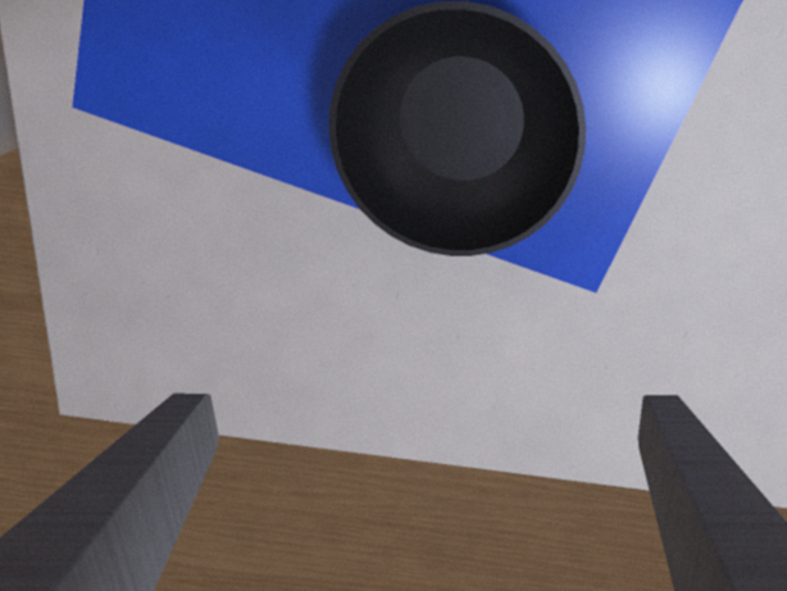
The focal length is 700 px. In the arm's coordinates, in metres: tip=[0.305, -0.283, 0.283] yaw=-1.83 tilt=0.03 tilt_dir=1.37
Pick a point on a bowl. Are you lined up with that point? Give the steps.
Bowl: at (456, 128)
Going straight down, the gripper lands at: (477, 121)
Offset right in the picture ≈ -0.010 m
Offset up in the picture ≈ -0.004 m
Picture right, in the arm's axes = (cos(yaw), sin(yaw)) = (cos(-1.83), sin(-1.83)) = (-0.256, -0.967)
Picture up, in the arm's axes = (-sin(yaw), cos(yaw)) = (0.967, -0.256)
Move = offset right · picture right + offset up · picture up = -0.010 · (-0.256, -0.967) + (-0.004) · (0.967, -0.256) = (-0.001, 0.011) m
New position = tip + move = (0.305, -0.283) + (-0.001, 0.011) = (0.304, -0.272) m
Length of the move = √((-0.001)² + 0.011²) = 0.011 m
Lined up (within 0.02 m)? 0.011 < 0.02, so yes
